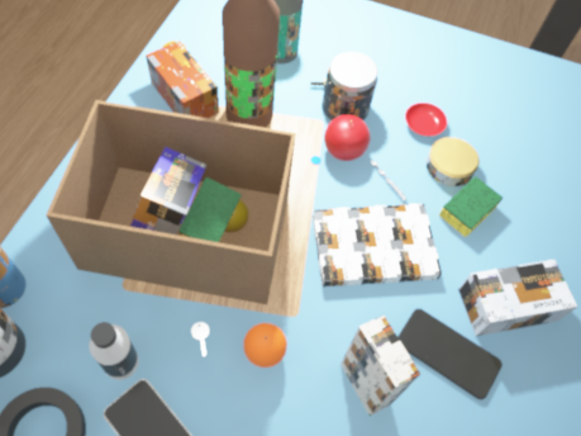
The straight-line distance between the sponge at <470, 205> and the point at <22, 203> is 131.0cm.
The straight-line distance between the point at <258, 236> and the box at <379, 365> is 32.2cm.
The straight-line distance between the point at <468, 23> and the point at <141, 62> is 150.1cm.
The straight-line distance between the point at <453, 363> and the point at <65, 136> is 143.5cm.
The distance from the camera to the box at <379, 365> is 70.6cm.
The camera sees the sponge at <470, 205> at a depth of 96.9cm.
The camera sees the point at <141, 62> at a depth of 111.9cm.
